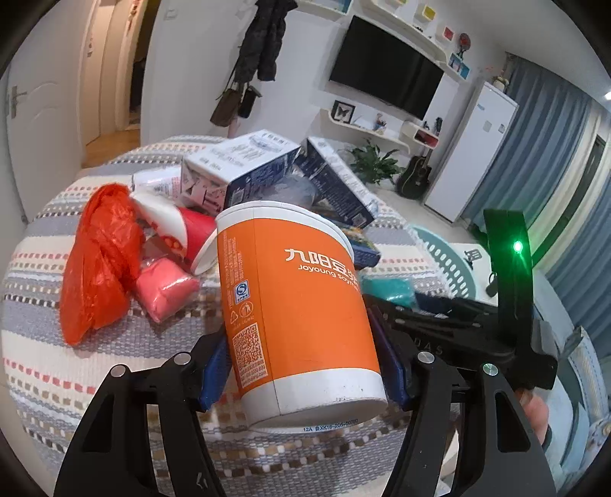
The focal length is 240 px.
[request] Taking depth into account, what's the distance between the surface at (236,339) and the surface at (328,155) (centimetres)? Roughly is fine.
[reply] about 25 centimetres
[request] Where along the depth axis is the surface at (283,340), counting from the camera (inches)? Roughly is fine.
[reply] about 3 inches
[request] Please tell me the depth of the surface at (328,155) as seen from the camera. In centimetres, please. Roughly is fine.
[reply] about 27 centimetres
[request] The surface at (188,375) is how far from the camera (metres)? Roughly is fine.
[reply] about 0.07 metres
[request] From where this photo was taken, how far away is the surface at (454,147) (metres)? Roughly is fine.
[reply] about 1.93 metres
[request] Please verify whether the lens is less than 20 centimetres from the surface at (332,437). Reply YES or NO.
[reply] YES
